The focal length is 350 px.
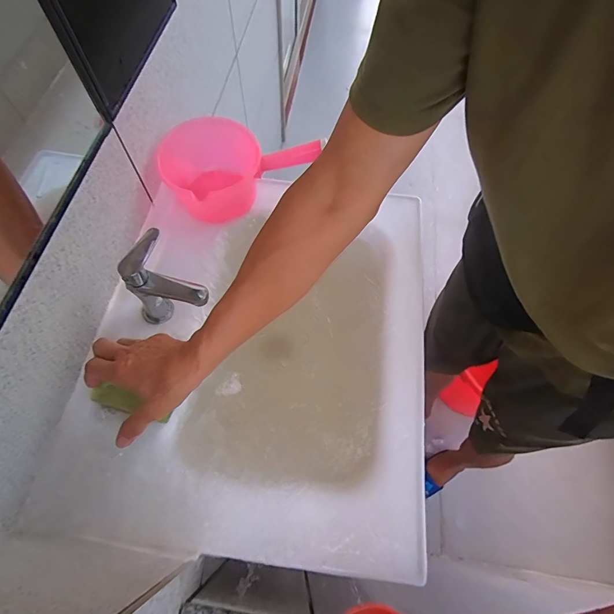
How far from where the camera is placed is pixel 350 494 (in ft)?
1.515

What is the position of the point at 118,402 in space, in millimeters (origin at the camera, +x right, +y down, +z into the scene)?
(-250, 127, 468)

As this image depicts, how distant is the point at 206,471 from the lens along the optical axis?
46.4 centimetres

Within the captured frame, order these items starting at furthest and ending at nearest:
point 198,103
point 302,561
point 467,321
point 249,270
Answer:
point 198,103 > point 467,321 > point 302,561 > point 249,270

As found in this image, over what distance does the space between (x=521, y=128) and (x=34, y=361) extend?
1.685 feet

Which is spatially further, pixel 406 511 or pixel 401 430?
pixel 401 430

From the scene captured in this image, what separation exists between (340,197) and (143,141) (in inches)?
15.90

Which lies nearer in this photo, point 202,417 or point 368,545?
point 368,545

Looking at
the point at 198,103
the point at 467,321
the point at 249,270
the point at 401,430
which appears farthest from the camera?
the point at 198,103

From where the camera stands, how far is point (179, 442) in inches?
18.89

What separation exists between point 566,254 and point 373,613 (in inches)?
15.44

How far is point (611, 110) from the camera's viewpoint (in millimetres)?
208

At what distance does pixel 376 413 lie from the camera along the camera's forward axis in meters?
0.510

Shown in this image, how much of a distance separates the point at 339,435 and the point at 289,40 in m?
2.153

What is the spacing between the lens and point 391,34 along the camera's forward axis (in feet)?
0.780

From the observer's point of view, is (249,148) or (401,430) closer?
(401,430)

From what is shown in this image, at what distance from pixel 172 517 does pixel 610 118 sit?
55.6cm

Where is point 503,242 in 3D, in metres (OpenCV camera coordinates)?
(0.193, -0.064, 0.347)

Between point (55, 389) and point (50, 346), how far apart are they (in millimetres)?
59

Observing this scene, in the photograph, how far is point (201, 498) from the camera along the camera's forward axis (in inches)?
17.62

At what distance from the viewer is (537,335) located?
477 mm

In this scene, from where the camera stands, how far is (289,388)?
542mm

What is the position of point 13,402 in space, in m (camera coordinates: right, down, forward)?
(-0.311, 0.101, 0.373)
